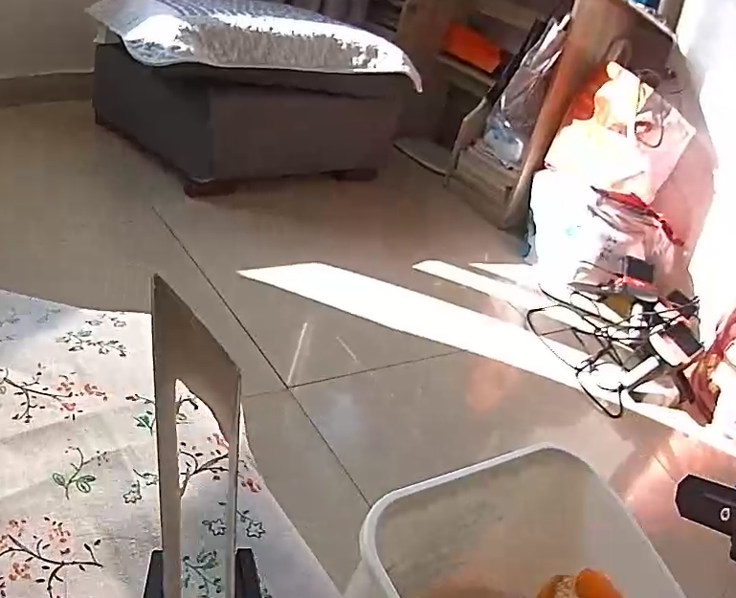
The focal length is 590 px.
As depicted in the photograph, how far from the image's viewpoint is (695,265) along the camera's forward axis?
54.48 inches

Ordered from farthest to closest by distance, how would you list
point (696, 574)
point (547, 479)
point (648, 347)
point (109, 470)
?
point (648, 347) > point (696, 574) > point (547, 479) > point (109, 470)

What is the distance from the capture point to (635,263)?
131.2 centimetres

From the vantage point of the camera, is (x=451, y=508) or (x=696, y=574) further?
(x=696, y=574)

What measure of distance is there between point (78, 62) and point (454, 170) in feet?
3.713

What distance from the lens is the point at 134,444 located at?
0.292m

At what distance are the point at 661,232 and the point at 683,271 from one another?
0.558ft

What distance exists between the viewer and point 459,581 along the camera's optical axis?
1.561 feet

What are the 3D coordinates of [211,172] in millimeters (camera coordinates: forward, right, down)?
(1153, -303, -262)

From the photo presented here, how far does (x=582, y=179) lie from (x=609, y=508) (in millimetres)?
1088

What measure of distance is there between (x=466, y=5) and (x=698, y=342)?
4.140 ft

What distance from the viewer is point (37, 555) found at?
0.724 feet

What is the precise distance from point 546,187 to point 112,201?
0.990 metres

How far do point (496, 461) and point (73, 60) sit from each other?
169.6 centimetres

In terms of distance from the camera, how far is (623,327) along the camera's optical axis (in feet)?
4.155

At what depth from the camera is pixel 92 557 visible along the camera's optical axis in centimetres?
23.2

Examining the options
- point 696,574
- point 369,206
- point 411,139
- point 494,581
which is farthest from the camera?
point 411,139

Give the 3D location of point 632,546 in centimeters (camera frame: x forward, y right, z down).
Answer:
(38.0, 20.7, 16.4)

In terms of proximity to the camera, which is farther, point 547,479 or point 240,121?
point 240,121

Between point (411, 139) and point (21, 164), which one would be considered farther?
point (411, 139)

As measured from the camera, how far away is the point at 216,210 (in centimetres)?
114.8

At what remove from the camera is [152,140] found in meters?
1.231

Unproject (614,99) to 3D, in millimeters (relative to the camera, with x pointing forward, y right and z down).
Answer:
(1274, 610, -492)
